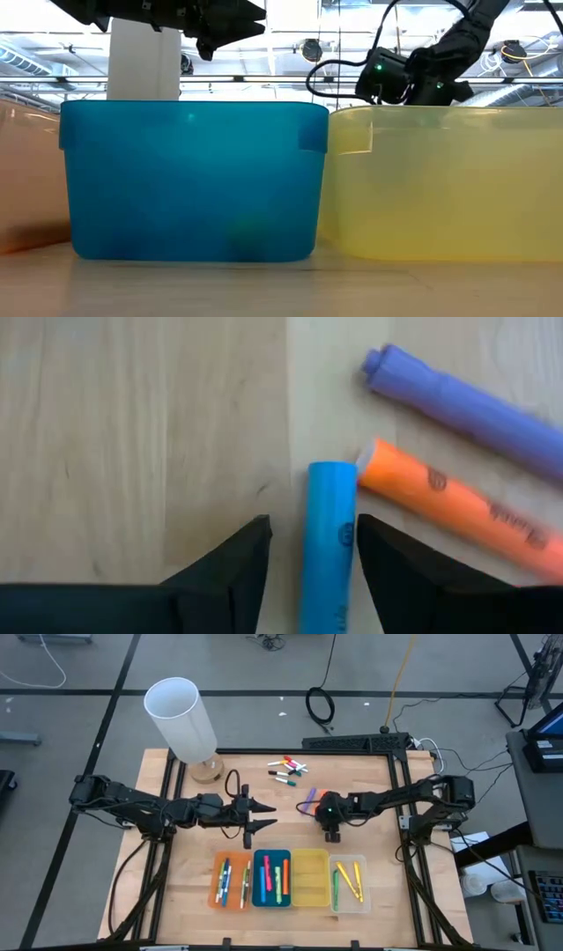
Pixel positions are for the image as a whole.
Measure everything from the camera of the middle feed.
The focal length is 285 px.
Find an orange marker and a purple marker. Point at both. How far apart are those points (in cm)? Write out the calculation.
Orange marker: at (449, 506), depth ≈ 9.8 cm
Purple marker: at (466, 406), depth ≈ 9.9 cm
Gap in the image plane ≈ 3.6 cm
Depth gap = 9.9 − 9.8 = 0.1 cm
Total distance = √(gap in the image plane² + depth gap²) = √(3.6² + 0.1²) = 3.6 cm
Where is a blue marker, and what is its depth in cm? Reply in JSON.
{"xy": [330, 548], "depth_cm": 9.5}
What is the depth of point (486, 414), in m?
0.10
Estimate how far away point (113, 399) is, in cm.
10.1
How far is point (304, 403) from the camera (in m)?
0.11
